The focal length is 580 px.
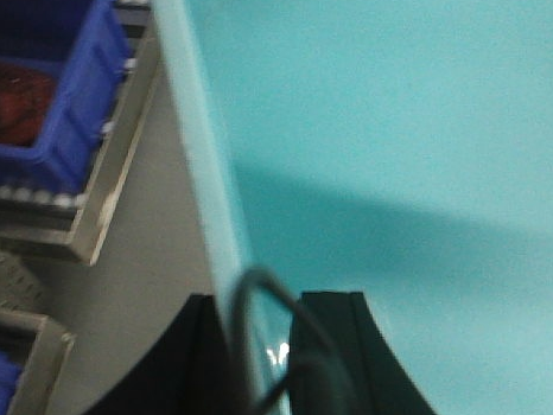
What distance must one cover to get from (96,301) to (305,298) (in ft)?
3.377

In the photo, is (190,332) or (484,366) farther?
(484,366)

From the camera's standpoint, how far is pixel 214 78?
0.715 feet

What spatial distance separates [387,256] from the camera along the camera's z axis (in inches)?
7.98

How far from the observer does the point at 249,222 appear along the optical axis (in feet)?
0.697

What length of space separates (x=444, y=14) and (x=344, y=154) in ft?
0.210

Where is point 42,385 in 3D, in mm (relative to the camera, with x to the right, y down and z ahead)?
(-400, 304, 1029)

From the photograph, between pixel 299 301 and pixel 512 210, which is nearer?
pixel 299 301

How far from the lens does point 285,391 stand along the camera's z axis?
3.67 inches

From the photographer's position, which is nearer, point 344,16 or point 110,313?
point 344,16

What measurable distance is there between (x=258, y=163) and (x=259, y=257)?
1.36 inches

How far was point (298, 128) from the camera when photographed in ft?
0.699

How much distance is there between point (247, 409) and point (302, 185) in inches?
4.86

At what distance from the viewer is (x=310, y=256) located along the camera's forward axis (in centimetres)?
20.9

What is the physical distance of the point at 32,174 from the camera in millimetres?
881

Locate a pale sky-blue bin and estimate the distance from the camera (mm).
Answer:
[434, 144], 204 mm

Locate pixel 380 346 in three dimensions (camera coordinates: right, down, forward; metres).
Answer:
(0.017, 0.022, 0.097)

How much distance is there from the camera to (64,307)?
3.631ft
